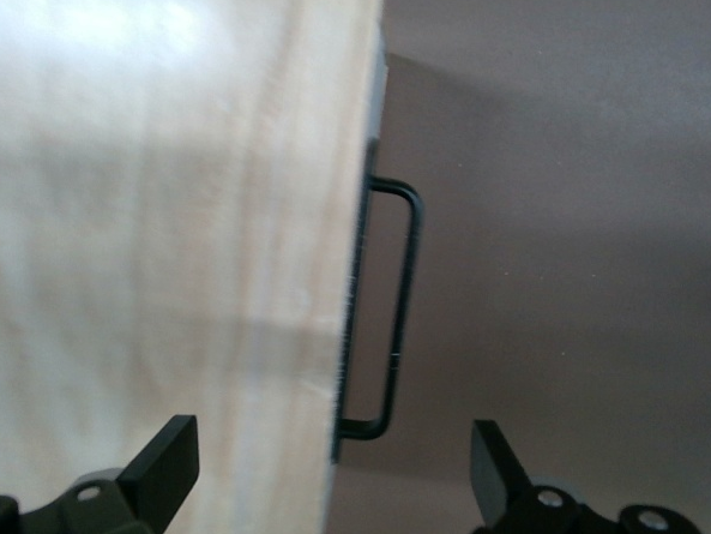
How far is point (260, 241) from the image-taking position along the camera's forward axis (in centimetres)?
21.3

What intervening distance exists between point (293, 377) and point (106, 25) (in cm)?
17.5

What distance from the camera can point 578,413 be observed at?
1.498 feet

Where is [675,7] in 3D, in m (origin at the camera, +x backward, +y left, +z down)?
(-0.354, -0.248, -0.201)

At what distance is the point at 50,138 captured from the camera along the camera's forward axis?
0.208 metres

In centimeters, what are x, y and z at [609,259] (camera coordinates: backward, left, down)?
(-41.2, -22.9, -0.6)

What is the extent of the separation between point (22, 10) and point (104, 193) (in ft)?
0.257

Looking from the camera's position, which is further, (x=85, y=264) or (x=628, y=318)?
(x=628, y=318)

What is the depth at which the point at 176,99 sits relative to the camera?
0.198 metres

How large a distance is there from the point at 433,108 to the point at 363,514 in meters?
0.433

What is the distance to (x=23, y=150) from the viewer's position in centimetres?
21.1

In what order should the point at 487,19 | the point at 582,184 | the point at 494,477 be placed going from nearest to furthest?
the point at 494,477 < the point at 487,19 < the point at 582,184

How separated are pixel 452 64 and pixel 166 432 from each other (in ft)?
1.162

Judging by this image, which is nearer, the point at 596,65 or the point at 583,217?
the point at 596,65

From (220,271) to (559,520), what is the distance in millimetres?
170

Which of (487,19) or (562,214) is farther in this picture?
(562,214)

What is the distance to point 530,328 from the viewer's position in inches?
17.24

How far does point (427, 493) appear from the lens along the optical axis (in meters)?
0.501

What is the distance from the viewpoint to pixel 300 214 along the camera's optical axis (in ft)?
0.682

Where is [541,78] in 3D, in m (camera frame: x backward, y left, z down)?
(-0.378, -0.153, -0.155)

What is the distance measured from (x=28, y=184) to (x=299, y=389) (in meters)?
0.159

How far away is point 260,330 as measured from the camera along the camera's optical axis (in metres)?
0.226

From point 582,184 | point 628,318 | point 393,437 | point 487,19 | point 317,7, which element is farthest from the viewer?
point 393,437
